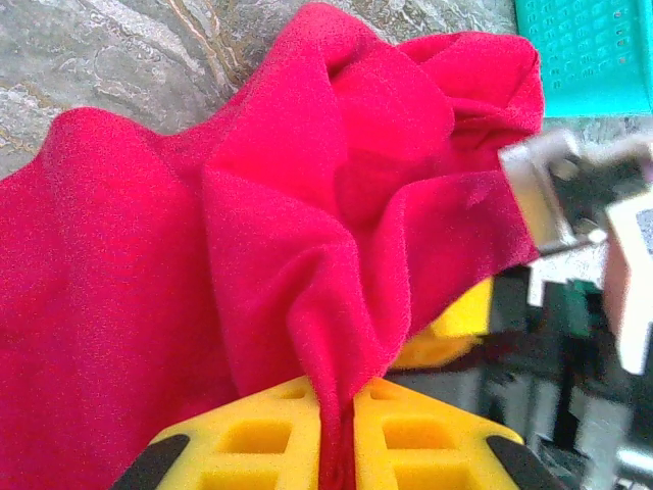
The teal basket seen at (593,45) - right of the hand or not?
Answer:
Yes
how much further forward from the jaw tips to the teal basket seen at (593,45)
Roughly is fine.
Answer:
28 cm
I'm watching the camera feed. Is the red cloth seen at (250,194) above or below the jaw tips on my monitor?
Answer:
Above
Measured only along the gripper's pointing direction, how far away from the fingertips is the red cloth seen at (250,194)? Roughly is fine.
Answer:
4 cm
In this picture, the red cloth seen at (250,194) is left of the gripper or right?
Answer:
Left
